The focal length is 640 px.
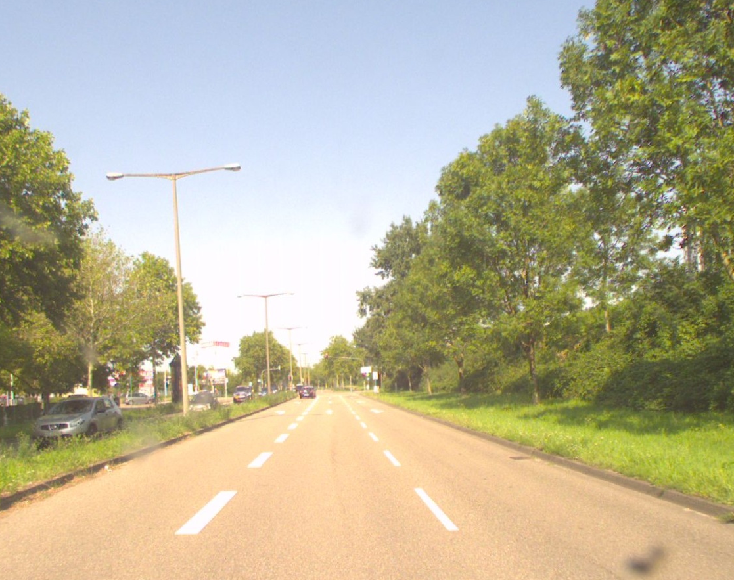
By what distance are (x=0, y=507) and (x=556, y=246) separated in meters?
22.0

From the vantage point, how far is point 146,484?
10094 mm

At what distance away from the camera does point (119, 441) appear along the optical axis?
15.2m

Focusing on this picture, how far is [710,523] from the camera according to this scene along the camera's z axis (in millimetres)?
7168

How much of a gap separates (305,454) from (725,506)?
9.41m

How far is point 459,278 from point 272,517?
19.8 meters

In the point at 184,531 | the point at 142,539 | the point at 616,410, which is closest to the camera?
the point at 142,539

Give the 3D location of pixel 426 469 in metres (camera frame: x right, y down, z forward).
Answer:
(1.11, 3.39, 11.99)

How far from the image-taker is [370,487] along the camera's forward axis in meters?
9.80

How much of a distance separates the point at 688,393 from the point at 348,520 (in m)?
14.5

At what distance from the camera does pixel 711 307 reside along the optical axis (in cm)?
2348

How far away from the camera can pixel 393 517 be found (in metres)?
7.44

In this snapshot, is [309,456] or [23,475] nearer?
[23,475]

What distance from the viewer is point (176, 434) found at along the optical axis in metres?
18.5

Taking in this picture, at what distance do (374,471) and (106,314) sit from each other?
35.9m

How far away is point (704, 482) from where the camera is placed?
8144 millimetres

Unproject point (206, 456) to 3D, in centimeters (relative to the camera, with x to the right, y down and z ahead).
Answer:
(-383, 388, 1446)

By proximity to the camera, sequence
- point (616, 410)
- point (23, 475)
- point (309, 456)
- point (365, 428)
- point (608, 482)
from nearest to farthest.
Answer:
point (23, 475), point (608, 482), point (309, 456), point (616, 410), point (365, 428)

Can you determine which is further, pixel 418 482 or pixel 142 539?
pixel 418 482

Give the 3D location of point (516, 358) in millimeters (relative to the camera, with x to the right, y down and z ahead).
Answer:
(11245, 5383, 50070)

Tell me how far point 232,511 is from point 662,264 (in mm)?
23929

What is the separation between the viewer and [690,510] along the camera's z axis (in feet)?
25.8
